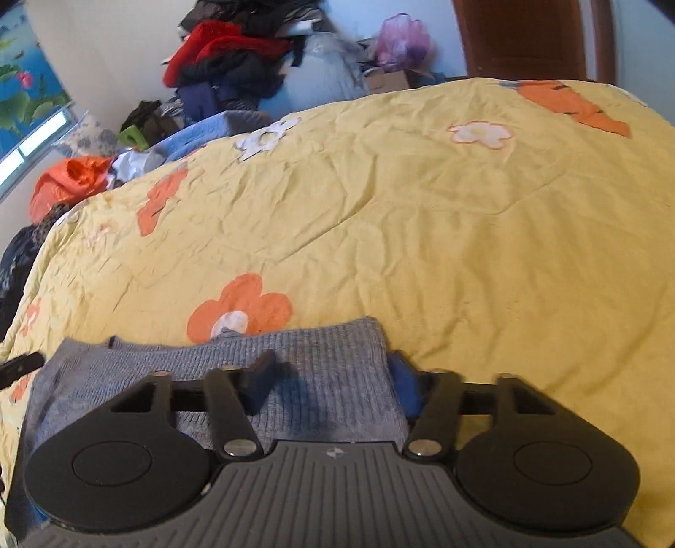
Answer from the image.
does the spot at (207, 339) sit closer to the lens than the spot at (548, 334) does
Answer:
no
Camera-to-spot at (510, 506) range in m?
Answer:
approximately 0.036 m
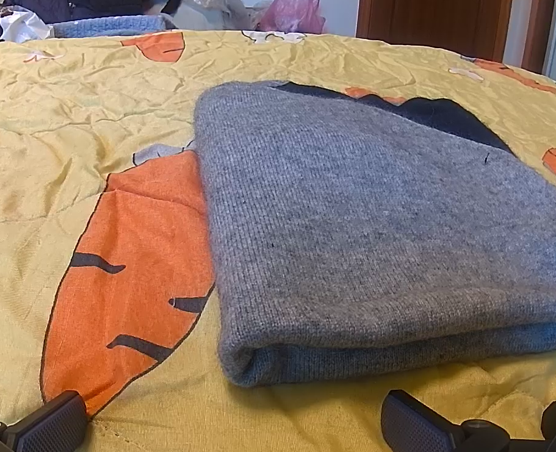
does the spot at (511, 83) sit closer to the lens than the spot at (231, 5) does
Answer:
yes
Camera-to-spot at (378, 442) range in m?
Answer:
approximately 0.132 m
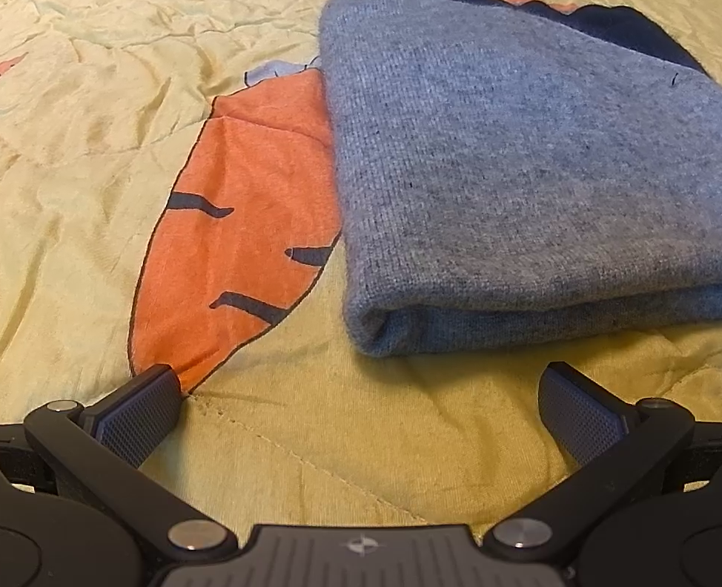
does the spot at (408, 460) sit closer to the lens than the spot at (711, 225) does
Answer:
yes
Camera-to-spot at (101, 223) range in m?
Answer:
approximately 0.196 m
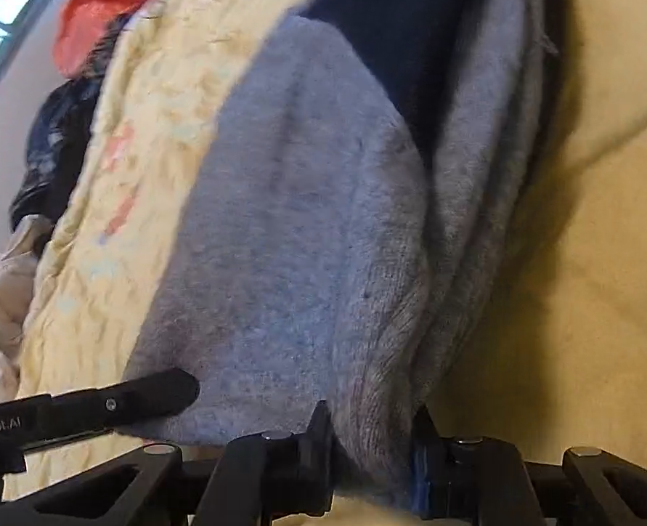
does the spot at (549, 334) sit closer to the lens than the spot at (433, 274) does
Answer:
no
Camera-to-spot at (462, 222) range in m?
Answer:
approximately 0.142 m
